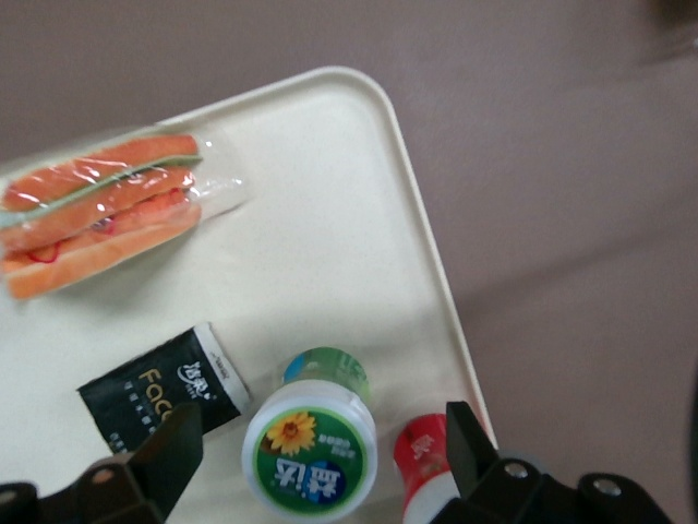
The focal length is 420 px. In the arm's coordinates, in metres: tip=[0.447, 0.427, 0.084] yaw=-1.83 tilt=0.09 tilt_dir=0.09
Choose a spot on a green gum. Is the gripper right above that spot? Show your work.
Green gum: at (311, 448)
Spot straight below the gripper: (330, 395)
Error right in the picture ≈ -0.008 m
Error up in the picture ≈ -0.020 m
Picture right, in the arm's axes = (cos(yaw), sin(yaw)) = (cos(-1.83), sin(-1.83)) = (-0.256, -0.967)
Picture up, in the arm's axes = (-sin(yaw), cos(yaw)) = (0.967, -0.256)
Move = error right × picture right + error up × picture up = -0.008 × (-0.256, -0.967) + (-0.020) × (0.967, -0.256) = (-0.017, 0.013) m
Target = tip + move = (0.447, 0.427) + (-0.017, 0.013) = (0.430, 0.440) m
Length of the move = √((-0.017)² + 0.013²) = 0.021 m
Lined up (within 0.02 m)? 0.021 ≥ 0.02, so no
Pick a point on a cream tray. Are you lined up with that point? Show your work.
Cream tray: at (328, 251)
Spot straight below the gripper: (330, 395)
Error right in the picture ≈ -0.008 m
Error up in the picture ≈ 0.056 m
Picture right, in the arm's axes = (cos(yaw), sin(yaw)) = (cos(-1.83), sin(-1.83)) = (-0.256, -0.967)
Picture up, in the arm's axes = (-sin(yaw), cos(yaw)) = (0.967, -0.256)
Move = error right × picture right + error up × picture up = -0.008 × (-0.256, -0.967) + 0.056 × (0.967, -0.256) = (0.056, -0.007) m
Target = tip + move = (0.447, 0.427) + (0.056, -0.007) = (0.503, 0.420) m
Length of the move = √(0.056² + (-0.007)²) = 0.056 m
Lined up (within 0.02 m)? 0.056 ≥ 0.02, so no
